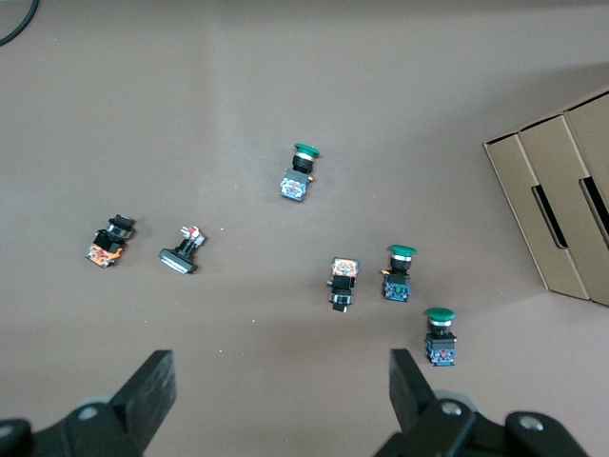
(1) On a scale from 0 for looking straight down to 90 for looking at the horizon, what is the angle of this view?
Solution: 2 degrees
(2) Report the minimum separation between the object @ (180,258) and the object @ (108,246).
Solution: 2 inches
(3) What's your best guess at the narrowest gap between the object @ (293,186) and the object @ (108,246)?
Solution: 8 inches
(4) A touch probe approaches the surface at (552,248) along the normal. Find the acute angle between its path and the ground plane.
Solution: 1 degree
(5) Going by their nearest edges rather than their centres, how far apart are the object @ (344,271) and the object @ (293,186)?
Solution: 4 inches
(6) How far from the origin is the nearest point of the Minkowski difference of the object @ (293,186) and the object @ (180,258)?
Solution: 5 inches
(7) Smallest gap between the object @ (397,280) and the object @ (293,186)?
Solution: 6 inches
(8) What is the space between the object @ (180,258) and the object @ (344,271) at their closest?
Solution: 7 inches
